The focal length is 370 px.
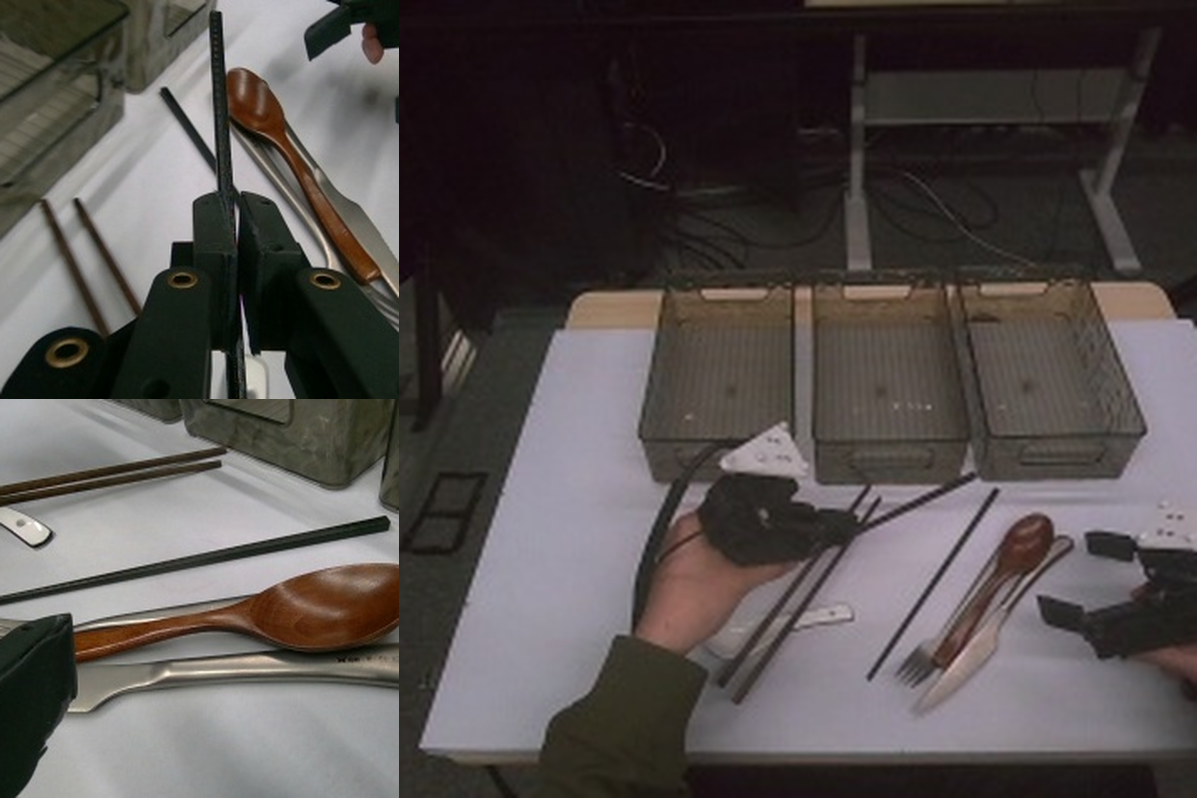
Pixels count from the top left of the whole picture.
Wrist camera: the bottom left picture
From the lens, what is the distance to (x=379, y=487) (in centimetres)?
20.2

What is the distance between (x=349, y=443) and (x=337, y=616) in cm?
10.9

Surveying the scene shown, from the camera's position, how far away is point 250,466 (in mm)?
244

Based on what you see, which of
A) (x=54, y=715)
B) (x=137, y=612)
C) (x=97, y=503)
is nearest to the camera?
(x=54, y=715)

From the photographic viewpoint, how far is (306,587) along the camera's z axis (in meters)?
0.147

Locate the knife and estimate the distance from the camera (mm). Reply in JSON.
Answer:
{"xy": [259, 670], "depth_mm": 143}

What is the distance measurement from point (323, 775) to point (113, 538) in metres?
0.169

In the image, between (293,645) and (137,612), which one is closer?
(293,645)

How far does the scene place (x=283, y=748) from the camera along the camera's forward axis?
0.126 metres

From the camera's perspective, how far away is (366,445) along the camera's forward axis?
0.200 meters

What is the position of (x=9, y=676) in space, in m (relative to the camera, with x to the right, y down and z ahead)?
(-0.031, 0.013, 0.062)

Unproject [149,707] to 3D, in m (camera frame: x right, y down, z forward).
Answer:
(-0.020, 0.044, 0.147)

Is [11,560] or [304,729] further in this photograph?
[11,560]

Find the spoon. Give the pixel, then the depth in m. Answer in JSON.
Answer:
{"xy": [328, 607], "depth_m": 0.139}

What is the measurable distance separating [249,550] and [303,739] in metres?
0.099

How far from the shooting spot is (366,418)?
188mm

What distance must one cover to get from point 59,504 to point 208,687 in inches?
7.36

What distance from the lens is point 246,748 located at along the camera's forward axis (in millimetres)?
129

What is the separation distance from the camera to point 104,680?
0.501 feet
